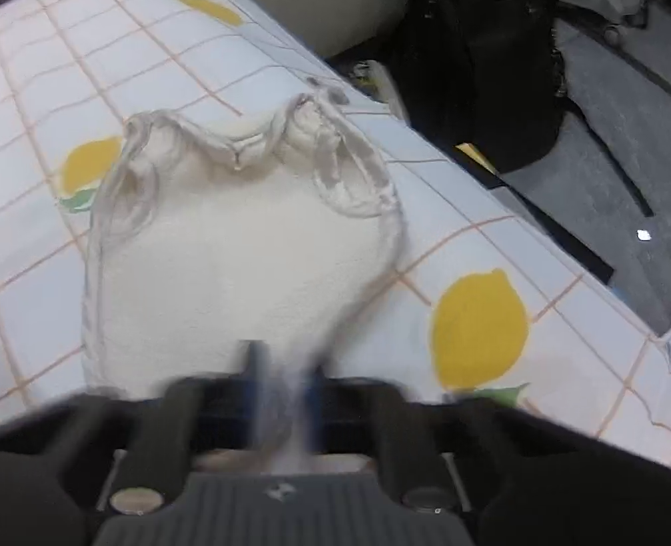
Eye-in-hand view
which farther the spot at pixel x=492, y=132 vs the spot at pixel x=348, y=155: The spot at pixel x=492, y=132
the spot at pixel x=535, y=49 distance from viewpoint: 62.2 cm
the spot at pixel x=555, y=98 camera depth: 70.7 cm
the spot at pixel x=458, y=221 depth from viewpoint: 20.6 cm
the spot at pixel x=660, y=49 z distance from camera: 100.1 cm
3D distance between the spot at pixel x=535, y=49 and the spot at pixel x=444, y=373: 62.6 cm
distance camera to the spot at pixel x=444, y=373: 16.7 cm
